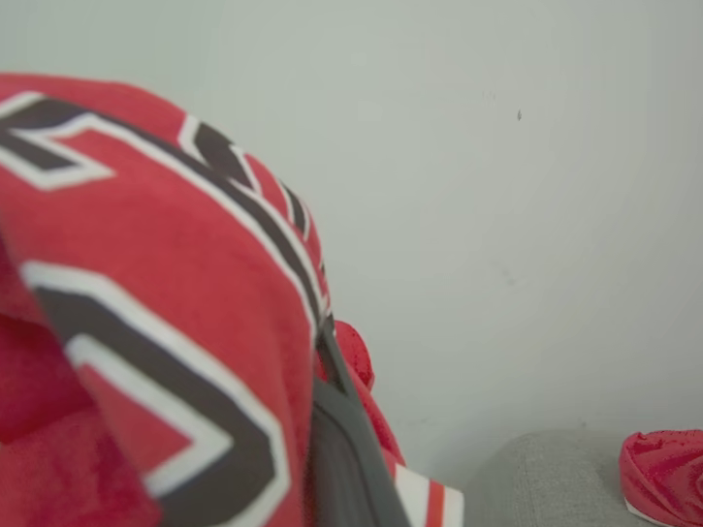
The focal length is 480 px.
which nearer the spot at (595, 66) or the spot at (664, 345) ... spot at (595, 66)
camera depth of the spot at (665, 457) (inches) ... 13.4
the spot at (317, 145) vs the spot at (508, 493) nearer ... spot at (508, 493)
the spot at (427, 20) or the spot at (655, 360) in front ... spot at (427, 20)
direct distance the spot at (508, 493)–the spot at (317, 145) (inches) ... 15.3
Euclidean distance the spot at (664, 345) to the spot at (655, 360) (inches) ... 0.8
